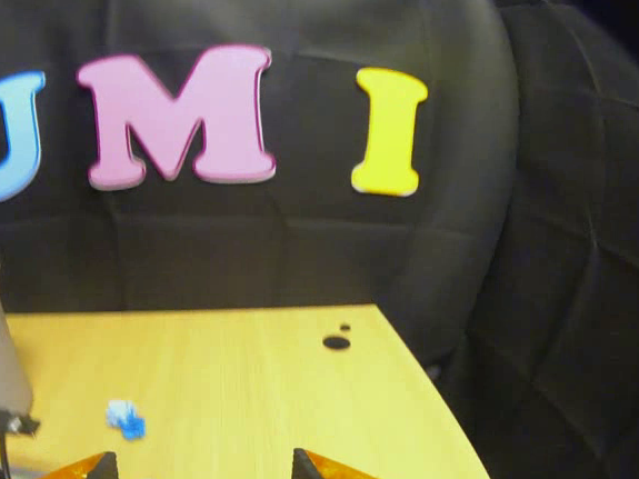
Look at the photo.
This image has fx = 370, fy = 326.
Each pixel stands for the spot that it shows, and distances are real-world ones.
[request] how far apart the point at x=195, y=130 and the point at x=491, y=231
[reply] 69.5 cm
[request] Of the two, the point at x=202, y=65 and the point at x=416, y=263, which one is farther back?
[reply] the point at x=416, y=263
[request] Say the depth of the point at x=242, y=429.
[reply] 38.7 cm
[request] Check if the point at x=195, y=130 is closer to camera than the point at x=491, y=231. (Y/N)
[reply] Y
[request] Identify whichever of the point at x=142, y=52 and the point at x=198, y=299 lies farther from the camera.
[reply] the point at x=198, y=299
